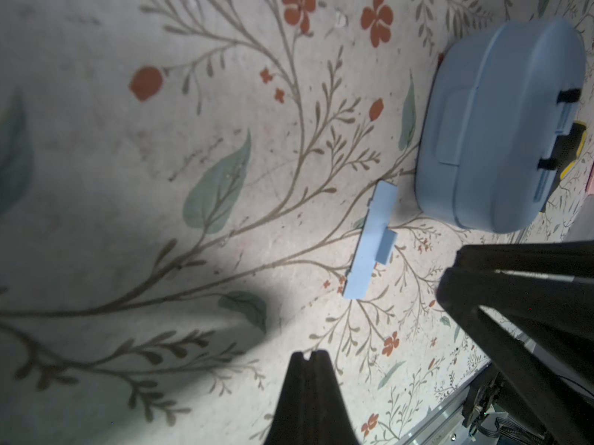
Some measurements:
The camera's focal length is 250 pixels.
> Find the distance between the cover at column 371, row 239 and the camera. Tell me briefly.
Around 12.3 cm.
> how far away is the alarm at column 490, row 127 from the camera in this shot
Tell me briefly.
About 9.8 cm.
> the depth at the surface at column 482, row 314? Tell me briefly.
That's 9.0 cm.
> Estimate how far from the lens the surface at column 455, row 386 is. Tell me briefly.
The camera is 27.6 cm from the surface at column 455, row 386.
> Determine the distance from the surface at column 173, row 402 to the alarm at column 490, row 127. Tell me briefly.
Best guess: 15.3 cm.
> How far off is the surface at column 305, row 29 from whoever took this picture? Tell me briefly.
It's roughly 7.8 cm from the lens.
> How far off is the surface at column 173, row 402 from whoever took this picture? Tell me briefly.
It's 8.7 cm away.
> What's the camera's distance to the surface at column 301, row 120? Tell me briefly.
About 8.6 cm.
